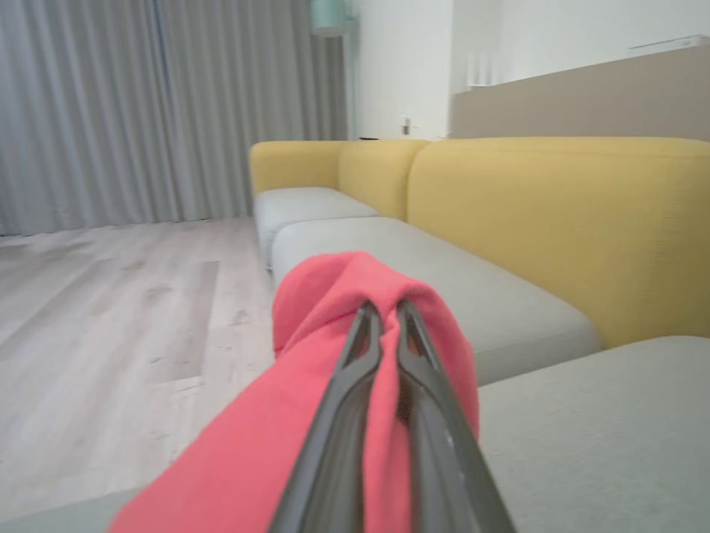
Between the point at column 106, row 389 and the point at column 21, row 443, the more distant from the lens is the point at column 106, row 389.
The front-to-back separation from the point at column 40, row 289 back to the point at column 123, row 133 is 1.20 m.
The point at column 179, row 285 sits 1.84 m from the camera.
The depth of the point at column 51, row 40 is 2.75 m.
